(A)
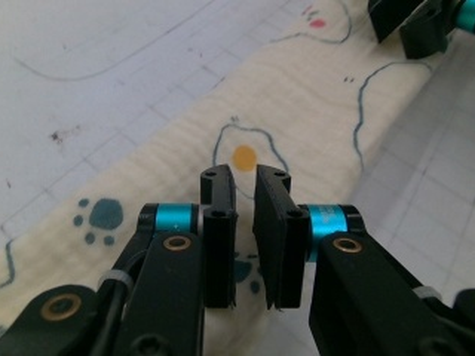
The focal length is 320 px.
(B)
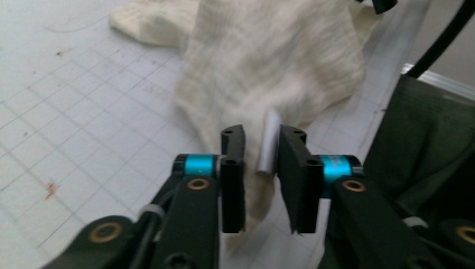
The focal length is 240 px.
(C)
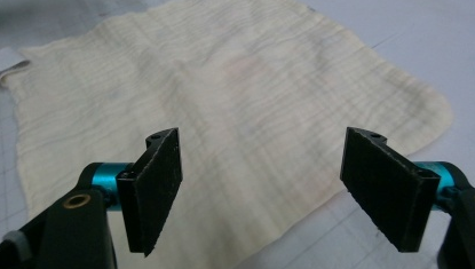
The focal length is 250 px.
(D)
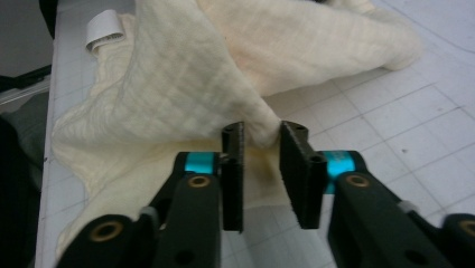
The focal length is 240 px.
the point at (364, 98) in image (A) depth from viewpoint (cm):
14.8
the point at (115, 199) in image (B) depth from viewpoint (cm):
14.1
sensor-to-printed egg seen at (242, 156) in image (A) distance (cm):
10.9
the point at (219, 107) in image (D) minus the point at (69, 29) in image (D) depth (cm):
-14.3
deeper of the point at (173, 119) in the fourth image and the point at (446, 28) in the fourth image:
point at (446, 28) in the fourth image
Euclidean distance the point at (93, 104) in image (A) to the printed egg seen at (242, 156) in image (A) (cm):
8.2
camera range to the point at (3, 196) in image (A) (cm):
11.6
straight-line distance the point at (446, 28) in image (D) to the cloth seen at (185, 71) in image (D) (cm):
18.2
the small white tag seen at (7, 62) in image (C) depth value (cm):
25.3
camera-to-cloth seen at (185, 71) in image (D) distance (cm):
9.5
